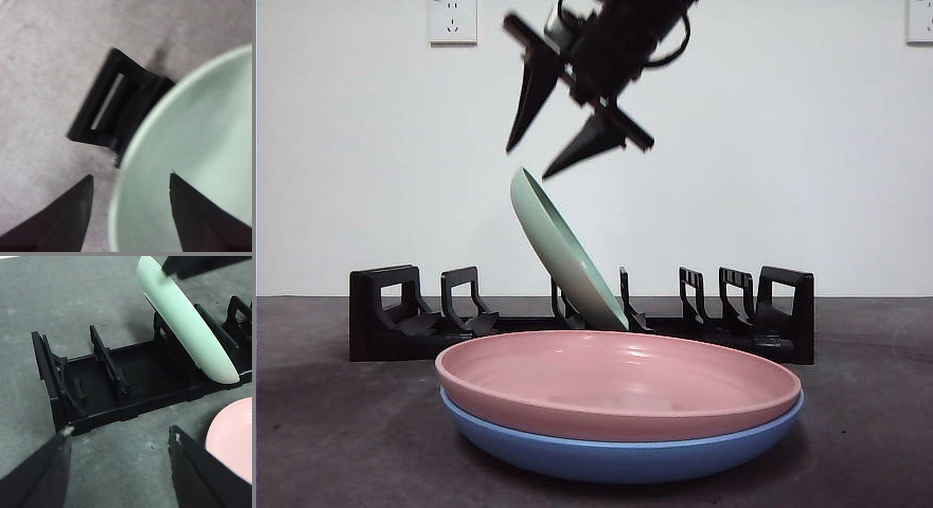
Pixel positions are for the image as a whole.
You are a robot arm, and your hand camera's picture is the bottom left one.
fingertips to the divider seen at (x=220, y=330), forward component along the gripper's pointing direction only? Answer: approx. 12.5 in
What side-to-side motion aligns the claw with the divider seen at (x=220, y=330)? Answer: 5.2 in right
